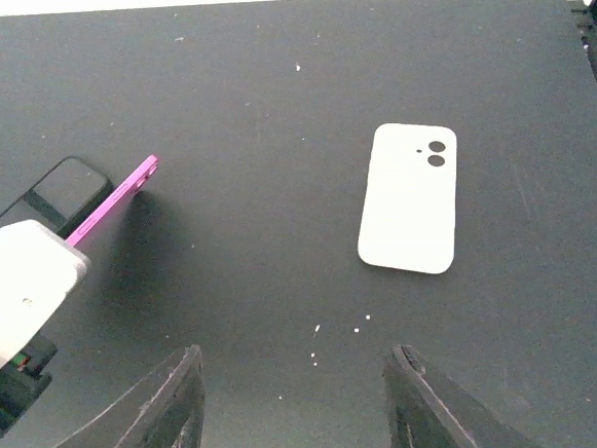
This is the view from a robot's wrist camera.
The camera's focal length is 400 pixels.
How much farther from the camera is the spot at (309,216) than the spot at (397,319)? The depth of the spot at (309,216) exceeds that of the spot at (397,319) by 56 mm.
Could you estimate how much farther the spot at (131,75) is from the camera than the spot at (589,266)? The front-to-back separation from the spot at (589,266) back to the spot at (131,75) is 184 mm.
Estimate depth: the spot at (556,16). From the viewpoint of this photo, the spot at (556,16) is 470 mm away.
